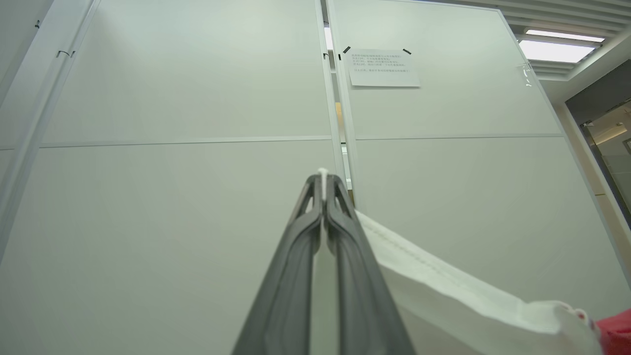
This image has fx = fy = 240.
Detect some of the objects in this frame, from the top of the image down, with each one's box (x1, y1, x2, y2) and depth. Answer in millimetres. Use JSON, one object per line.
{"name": "white partition panel", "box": [329, 0, 631, 318], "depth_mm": 930}
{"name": "white partition panel", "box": [0, 0, 344, 355], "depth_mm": 841}
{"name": "white paper sign", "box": [345, 48, 420, 87], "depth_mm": 1082}

